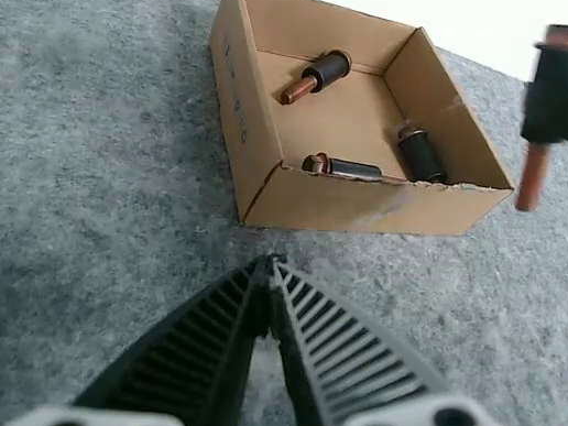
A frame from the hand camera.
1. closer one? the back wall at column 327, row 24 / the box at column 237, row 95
That would be the box.
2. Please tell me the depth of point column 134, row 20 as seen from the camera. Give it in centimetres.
31.4 centimetres.
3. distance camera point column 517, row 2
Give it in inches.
Around 17.0 inches.
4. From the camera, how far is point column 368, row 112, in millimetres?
350 millimetres or so.
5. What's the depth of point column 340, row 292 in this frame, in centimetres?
The camera is 25.0 centimetres from point column 340, row 292.
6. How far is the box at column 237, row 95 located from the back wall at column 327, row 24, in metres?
About 0.110 metres apart.
